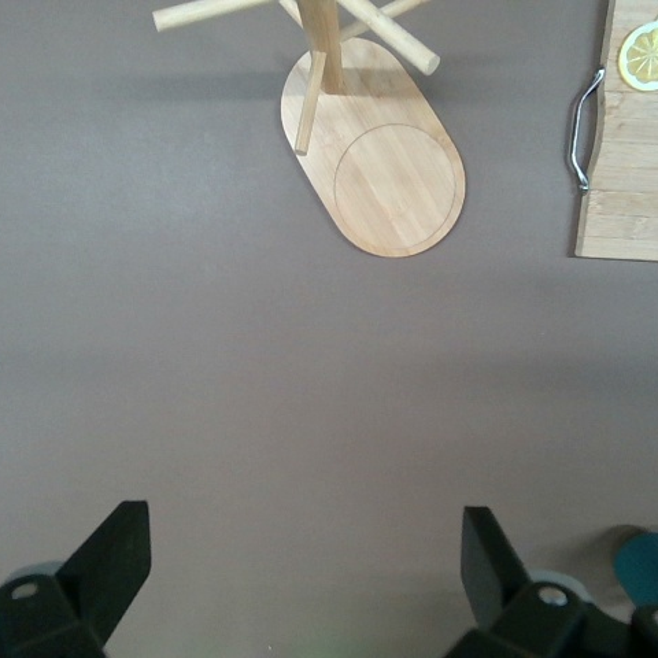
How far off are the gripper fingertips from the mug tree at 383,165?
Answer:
42.5 cm
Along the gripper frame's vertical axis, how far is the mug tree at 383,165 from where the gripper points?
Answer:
19.6 cm up
